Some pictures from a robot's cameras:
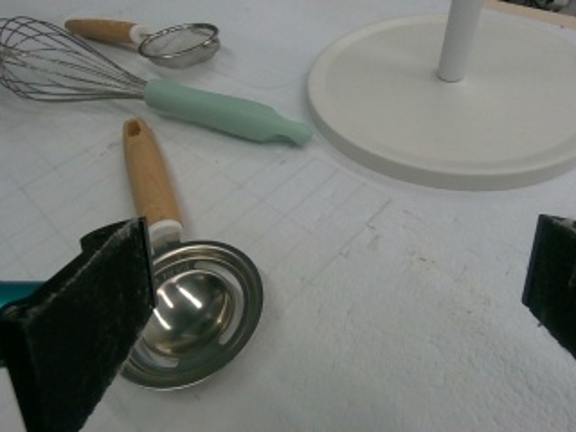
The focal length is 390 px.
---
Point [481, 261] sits 188 mm from the camera.
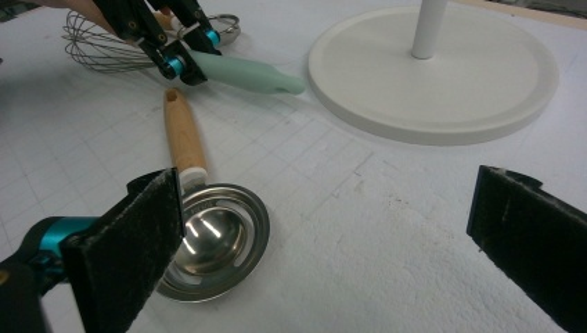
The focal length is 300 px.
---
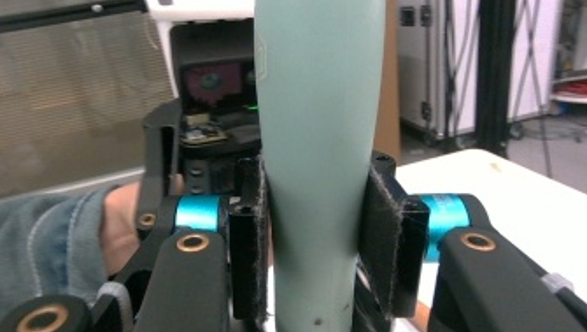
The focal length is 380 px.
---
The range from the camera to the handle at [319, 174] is 87 mm.
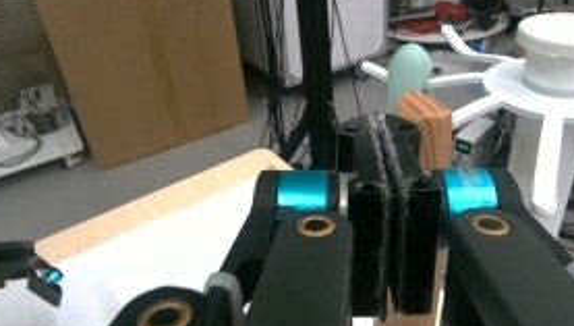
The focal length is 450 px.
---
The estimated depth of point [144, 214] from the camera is 782 mm.
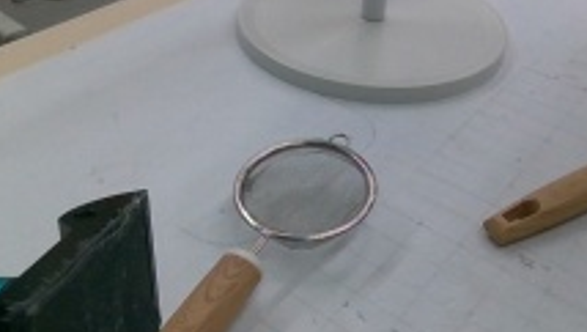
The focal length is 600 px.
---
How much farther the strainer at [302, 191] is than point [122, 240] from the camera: 242 mm.
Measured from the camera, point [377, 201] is 318 mm away.
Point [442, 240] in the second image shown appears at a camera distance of 166 mm.
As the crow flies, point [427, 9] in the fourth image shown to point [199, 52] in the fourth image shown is 1663 mm.
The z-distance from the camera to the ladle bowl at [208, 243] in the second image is 168 mm.
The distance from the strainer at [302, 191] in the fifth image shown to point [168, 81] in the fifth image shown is 141 mm.
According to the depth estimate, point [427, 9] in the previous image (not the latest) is 2886 mm from the camera.
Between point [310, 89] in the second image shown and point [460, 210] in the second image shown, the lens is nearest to point [460, 210] in the second image shown.
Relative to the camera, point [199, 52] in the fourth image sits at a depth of 2042 mm.
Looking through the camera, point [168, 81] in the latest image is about 408 mm away.
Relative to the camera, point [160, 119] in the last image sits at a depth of 372 mm.
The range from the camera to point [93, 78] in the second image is 328 mm.
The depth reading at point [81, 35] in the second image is 407 mm.
